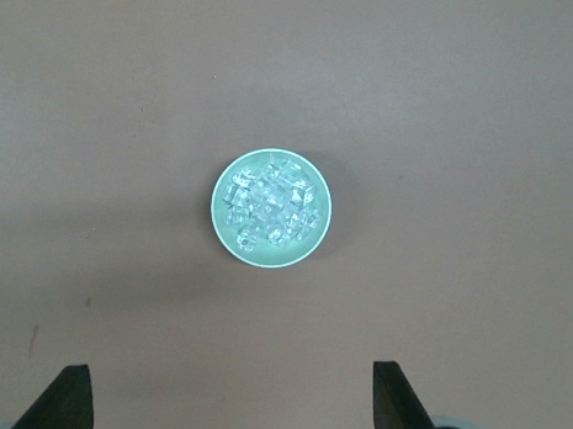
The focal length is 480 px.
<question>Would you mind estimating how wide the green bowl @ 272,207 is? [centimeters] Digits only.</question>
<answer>13.7</answer>
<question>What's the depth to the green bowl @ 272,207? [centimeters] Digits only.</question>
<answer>55.8</answer>
